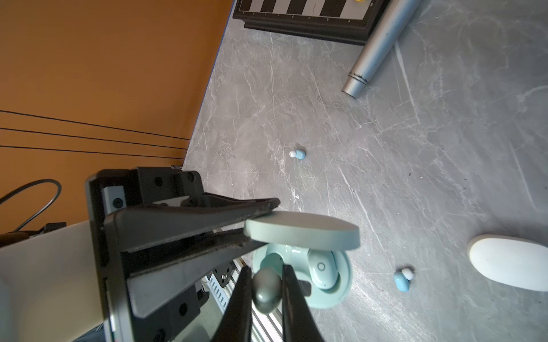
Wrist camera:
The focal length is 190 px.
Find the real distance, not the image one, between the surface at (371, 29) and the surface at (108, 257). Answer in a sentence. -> The actual distance between the surface at (371, 29) and the surface at (108, 257) is close to 35.0 centimeters.
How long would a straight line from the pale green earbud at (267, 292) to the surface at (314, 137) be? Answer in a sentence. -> Taking depth into account, the pale green earbud at (267, 292) and the surface at (314, 137) are 28.3 centimeters apart.
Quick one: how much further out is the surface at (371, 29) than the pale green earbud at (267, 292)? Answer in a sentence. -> Measured from the camera, the surface at (371, 29) sits behind the pale green earbud at (267, 292) by 17.2 centimeters.
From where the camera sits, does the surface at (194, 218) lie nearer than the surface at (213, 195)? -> yes
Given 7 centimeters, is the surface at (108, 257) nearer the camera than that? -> no
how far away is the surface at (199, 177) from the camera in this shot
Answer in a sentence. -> The range from the camera to the surface at (199, 177) is 15.9 centimeters.
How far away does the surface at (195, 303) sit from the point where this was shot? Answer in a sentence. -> The estimated depth of the surface at (195, 303) from the camera is 13.7 centimeters.
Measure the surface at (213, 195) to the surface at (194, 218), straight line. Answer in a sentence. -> distance from the surface at (213, 195) to the surface at (194, 218) is roughly 4.5 centimeters
